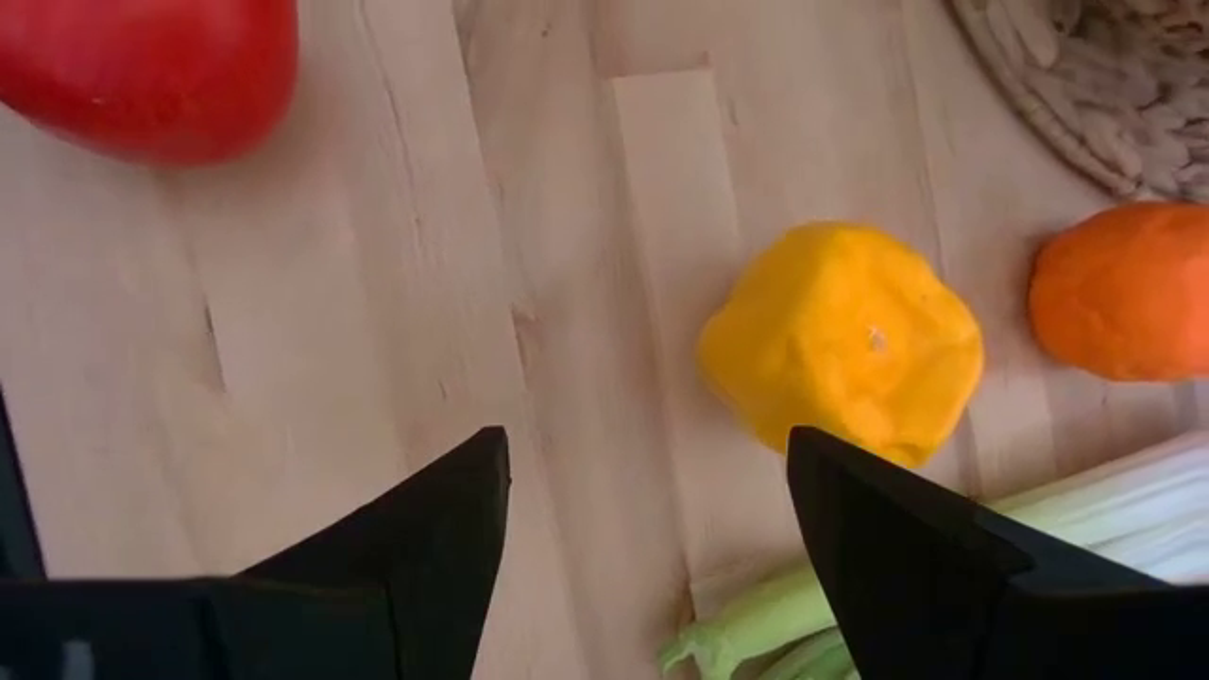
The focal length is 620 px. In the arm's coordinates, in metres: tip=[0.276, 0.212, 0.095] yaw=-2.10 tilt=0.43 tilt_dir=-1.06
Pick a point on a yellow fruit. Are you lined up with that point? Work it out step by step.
Yellow fruit: pixel (841, 339)
Where the gripper would land: (560, 399)
Gap right in the image ~ 0.063 m
Gap up in the image ~ 0.021 m
Image right, in the arm's axes = (cos(yaw), sin(yaw)) = (cos(-2.10), sin(-2.10)) = (-0.505, -0.863)
Image up, in the arm's axes = (-sin(yaw), cos(yaw)) = (0.863, -0.505)
Move = gap right * image right + gap up * image up = 0.063 * (-0.505, -0.863) + 0.021 * (0.863, -0.505) = (-0.014, -0.065) m
Target = tip + move = (0.276, 0.212) + (-0.014, -0.065) = (0.262, 0.147) m
Length of the move = sqrt((-0.014)**2 + (-0.065)**2) = 0.066 m
Lined up (within 0.02 m)? 0.066 >= 0.02, so no
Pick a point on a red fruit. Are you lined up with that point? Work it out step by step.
Red fruit: pixel (153, 76)
Where the gripper would land: (560, 399)
Gap right in the image ~ -0.104 m
Gap up in the image ~ 0.078 m
Image right, in the arm's axes = (cos(yaw), sin(yaw)) = (cos(-2.10), sin(-2.10)) = (-0.505, -0.863)
Image up, in the arm's axes = (-sin(yaw), cos(yaw)) = (0.863, -0.505)
Move = gap right * image right + gap up * image up = -0.104 * (-0.505, -0.863) + 0.078 * (0.863, -0.505) = (0.120, 0.050) m
Target = tip + move = (0.276, 0.212) + (0.120, 0.050) = (0.396, 0.262) m
Length of the move = sqrt(0.120**2 + 0.050**2) = 0.130 m
Lined up (within 0.02 m)? 0.130 >= 0.02, so no
